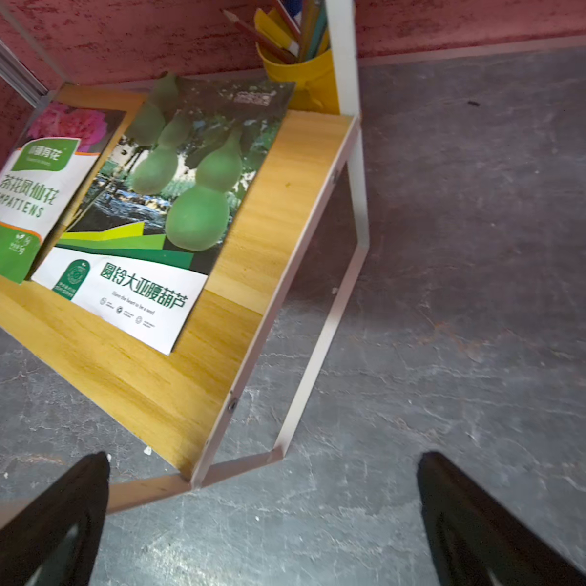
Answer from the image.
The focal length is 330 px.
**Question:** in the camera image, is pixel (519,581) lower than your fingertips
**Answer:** yes

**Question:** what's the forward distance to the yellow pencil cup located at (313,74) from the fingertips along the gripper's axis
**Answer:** 11.0 in

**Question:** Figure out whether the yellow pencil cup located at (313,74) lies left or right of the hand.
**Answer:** right

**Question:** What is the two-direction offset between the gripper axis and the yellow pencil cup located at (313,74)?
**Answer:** right 1.9 in, up 4.5 in

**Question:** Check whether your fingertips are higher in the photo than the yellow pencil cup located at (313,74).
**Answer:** no

